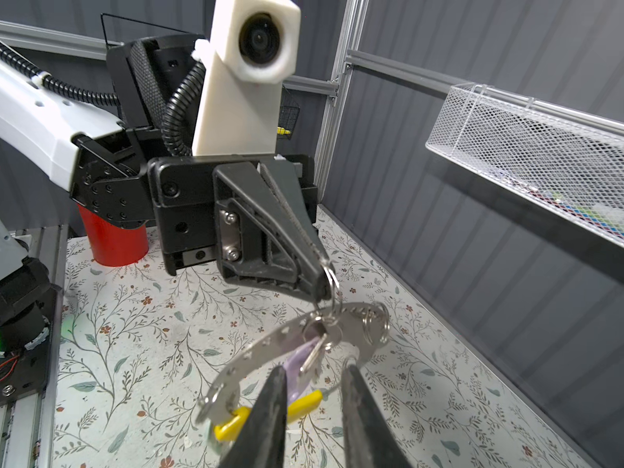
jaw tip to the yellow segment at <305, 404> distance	0.055 m.
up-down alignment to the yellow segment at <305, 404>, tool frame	0.050 m down.
